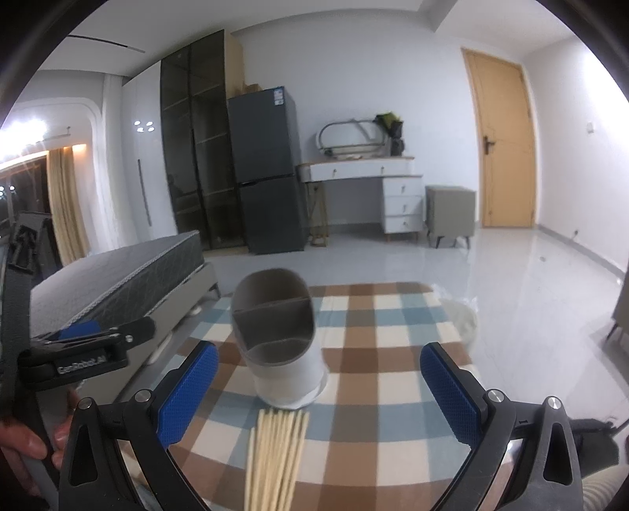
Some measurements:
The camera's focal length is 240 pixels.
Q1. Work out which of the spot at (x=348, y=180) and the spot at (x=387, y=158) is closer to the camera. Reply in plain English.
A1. The spot at (x=387, y=158) is nearer.

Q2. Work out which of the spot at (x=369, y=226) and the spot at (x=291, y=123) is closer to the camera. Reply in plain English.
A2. The spot at (x=291, y=123) is nearer.

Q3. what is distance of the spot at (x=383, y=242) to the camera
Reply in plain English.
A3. Looks like 6.5 feet.

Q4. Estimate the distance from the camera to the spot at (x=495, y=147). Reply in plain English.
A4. Close to 6.0 feet.

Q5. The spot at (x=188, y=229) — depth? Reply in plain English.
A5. The camera is 6.8 feet from the spot at (x=188, y=229).

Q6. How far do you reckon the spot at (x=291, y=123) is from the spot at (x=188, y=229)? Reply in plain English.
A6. The distance is about 4.5 feet.

